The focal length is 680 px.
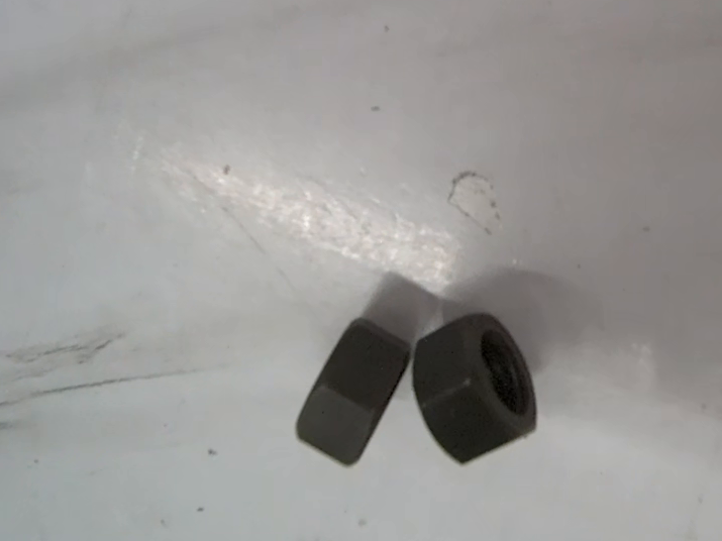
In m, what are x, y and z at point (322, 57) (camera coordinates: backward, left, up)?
(-0.112, 0.005, 0.033)

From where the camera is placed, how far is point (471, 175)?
0.112 metres

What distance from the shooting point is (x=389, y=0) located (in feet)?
0.344

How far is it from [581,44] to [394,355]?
2.21 inches

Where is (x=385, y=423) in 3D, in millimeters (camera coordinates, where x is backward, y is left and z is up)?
(-138, -6, -28)

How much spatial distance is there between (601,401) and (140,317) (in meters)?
0.091

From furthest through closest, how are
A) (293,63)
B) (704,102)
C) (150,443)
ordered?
(150,443)
(293,63)
(704,102)

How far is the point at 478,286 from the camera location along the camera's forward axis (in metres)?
0.119

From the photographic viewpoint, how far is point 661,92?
0.313 feet

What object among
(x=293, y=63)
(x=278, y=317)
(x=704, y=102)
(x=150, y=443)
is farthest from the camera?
(x=150, y=443)

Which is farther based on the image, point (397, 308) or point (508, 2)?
point (397, 308)

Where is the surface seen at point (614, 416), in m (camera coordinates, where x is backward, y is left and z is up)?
(-0.120, -0.047, -0.025)

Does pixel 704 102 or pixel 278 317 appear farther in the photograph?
pixel 278 317

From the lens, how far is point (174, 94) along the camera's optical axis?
4.89 inches

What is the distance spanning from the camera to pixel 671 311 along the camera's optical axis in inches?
4.27

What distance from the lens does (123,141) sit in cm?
13.1

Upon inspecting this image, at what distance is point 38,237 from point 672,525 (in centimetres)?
13.3

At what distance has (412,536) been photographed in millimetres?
147

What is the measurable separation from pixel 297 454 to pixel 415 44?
0.271 ft

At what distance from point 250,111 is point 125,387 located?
0.214ft

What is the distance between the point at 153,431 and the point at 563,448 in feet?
0.283

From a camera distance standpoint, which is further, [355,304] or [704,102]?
[355,304]

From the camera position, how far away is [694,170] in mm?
98
